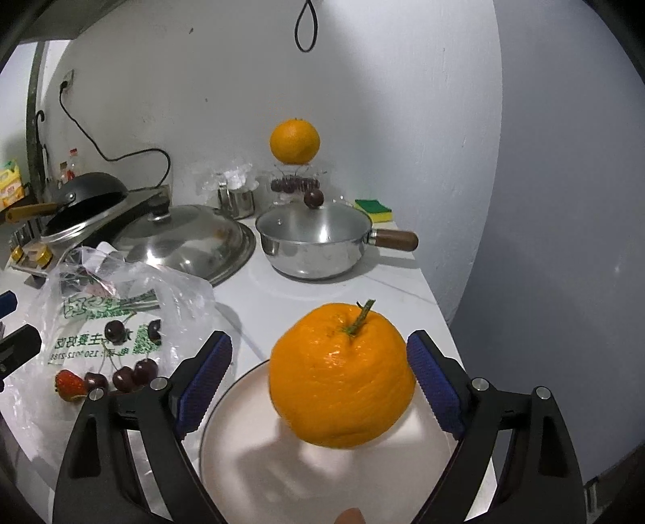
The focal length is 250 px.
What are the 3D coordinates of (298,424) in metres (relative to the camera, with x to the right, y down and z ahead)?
(-0.011, 0.084, 0.112)

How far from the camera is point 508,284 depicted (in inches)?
12.76

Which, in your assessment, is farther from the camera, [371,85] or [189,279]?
[371,85]

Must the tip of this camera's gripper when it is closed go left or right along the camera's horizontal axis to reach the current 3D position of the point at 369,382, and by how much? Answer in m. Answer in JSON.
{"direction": "right", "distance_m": 0.024}

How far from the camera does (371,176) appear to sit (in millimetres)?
573

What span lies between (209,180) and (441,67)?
616 mm

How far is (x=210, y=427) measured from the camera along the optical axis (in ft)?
0.42

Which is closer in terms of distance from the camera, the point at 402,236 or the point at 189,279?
the point at 189,279

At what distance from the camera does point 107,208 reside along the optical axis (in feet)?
1.41

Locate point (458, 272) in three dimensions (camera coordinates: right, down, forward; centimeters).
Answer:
(43.4, 2.4, 68.9)

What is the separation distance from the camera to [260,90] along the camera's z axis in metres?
0.48

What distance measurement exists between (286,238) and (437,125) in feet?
1.55

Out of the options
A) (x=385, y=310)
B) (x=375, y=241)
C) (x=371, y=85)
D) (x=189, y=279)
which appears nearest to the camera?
(x=189, y=279)

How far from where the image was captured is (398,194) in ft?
1.94

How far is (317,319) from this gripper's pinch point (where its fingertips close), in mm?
10

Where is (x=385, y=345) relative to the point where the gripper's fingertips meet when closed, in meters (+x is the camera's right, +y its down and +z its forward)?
(0.034, 0.006, -0.006)

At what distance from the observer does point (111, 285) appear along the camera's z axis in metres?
0.24

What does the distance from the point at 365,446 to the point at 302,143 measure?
43.9cm

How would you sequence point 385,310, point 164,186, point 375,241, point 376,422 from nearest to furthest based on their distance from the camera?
point 376,422 → point 385,310 → point 375,241 → point 164,186

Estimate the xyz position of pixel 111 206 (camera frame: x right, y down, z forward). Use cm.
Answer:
(-51.5, -14.5, 44.9)

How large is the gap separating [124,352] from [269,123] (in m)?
0.55

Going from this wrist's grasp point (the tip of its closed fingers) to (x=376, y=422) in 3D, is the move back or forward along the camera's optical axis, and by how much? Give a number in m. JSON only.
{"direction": "back", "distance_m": 0.020}

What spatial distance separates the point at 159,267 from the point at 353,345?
8.70 inches

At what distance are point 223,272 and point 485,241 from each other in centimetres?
45.8

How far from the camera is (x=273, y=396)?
0.12 meters

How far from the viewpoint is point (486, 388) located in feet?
0.21
